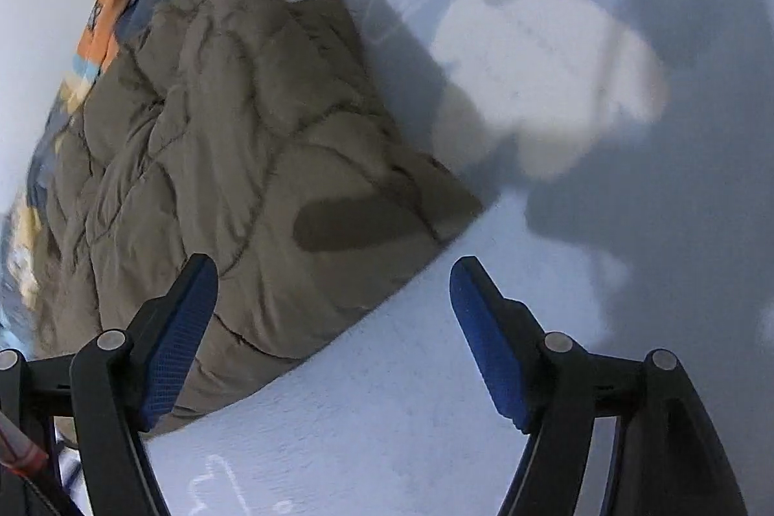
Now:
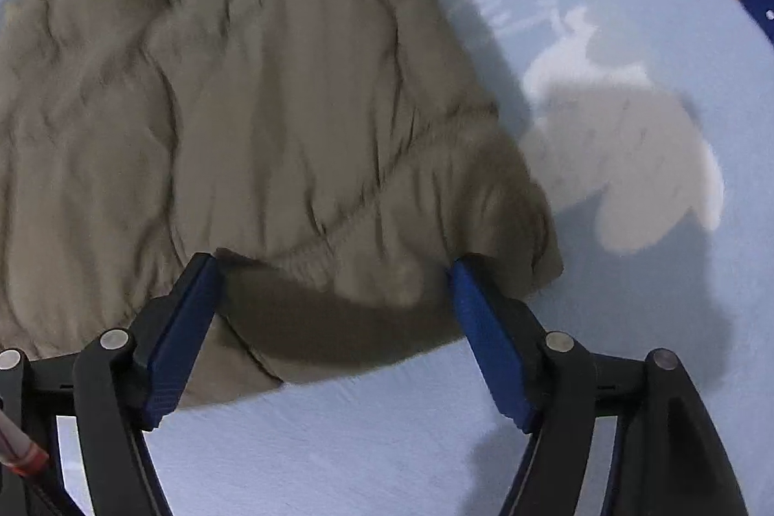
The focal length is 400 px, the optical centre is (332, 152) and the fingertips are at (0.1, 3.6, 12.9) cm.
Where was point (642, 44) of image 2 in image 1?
out of view
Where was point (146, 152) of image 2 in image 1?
[162, 225]
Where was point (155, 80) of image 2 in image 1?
[157, 173]
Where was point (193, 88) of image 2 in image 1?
[178, 172]
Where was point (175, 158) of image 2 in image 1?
[179, 223]
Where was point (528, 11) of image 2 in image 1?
out of view
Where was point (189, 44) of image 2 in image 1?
[169, 141]
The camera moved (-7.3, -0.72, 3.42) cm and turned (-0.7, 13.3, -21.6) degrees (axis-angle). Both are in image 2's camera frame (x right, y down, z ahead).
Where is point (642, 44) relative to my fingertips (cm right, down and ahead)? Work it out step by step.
Same point in image 1: out of view, so can't triangulate
Depth by eye ≈ 16.8 cm
Right of the camera ≈ 17.4 cm
Down from the camera ≈ -6.1 cm
From the fingertips = (right, down, depth) - fingertips = (17.4, -6.1, 16.8) - (0.1, 3.6, 12.9) = (17.3, -9.7, 3.9) cm
If I closed now, would that point be between the fingertips? no
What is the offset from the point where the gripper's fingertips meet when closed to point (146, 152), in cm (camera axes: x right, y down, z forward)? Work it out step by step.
Same point in image 1: (162, 225)
Lens distortion: small
Without the rotation = (162, 225) rotated by (0.7, -13.3, 21.6) degrees = (23, 134)
Parallax in x = 23 - 146 = -123 px
Pixels from centre = 23 - 332 = -309 px
Depth = (focal length × move right - pixels from centre × move ahead) / parallax = (400 × (-7.3) - (-309) × 3.42) / (-123) = (-2920 - (-1056.78)) / (-123) = -1863.22 / (-123) = 15.1 cm
Right of the camera ≈ -7.7 cm
Down from the camera ≈ 0.0 cm
From the fingertips = (right, down, depth) - fingertips = (-7.7, 0.0, 15.1) - (0.1, 3.6, 12.9) = (-7.8, -3.6, 2.2) cm
If I closed now, would that point be between the fingertips? no
